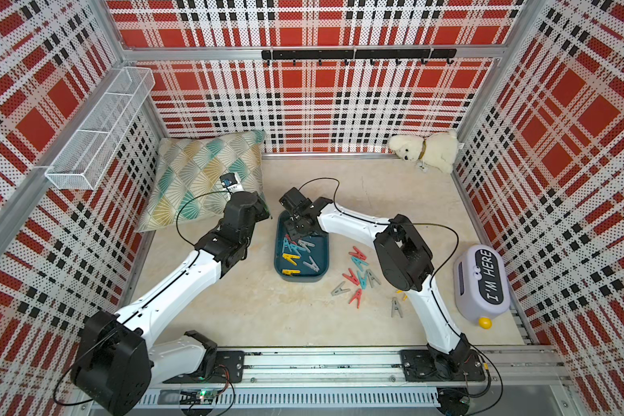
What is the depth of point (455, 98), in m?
1.07
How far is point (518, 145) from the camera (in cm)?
90.7
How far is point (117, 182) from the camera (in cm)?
91.1
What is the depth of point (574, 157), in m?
0.71
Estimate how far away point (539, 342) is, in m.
0.83
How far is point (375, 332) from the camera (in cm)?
81.2
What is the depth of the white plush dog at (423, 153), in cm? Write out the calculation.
Opposite edges: (423, 135), (423, 171)
Actual span ~ 14.3 cm
Apparent span = 171 - 135 = 36 px
Focal length ~ 290 px
Distance = focal length * actual span / apparent span = 290 * 14.3 / 36 = 115.2 cm
